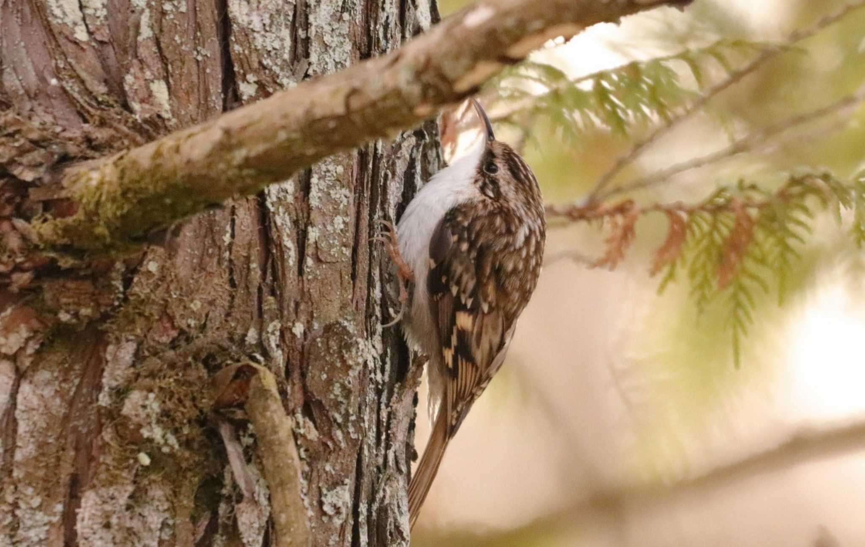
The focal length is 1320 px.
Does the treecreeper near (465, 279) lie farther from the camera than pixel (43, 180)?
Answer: Yes.
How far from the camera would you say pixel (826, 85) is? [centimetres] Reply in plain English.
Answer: From where the picture was taken, pixel (826, 85) is about 40 centimetres away.
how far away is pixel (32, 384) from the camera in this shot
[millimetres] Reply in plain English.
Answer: From where the picture was taken, pixel (32, 384) is about 247 millimetres away.
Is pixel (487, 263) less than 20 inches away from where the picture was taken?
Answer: Yes.
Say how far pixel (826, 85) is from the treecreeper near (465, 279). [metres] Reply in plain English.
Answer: As the crow flies, pixel (826, 85) to the treecreeper near (465, 279) is 0.13 metres.
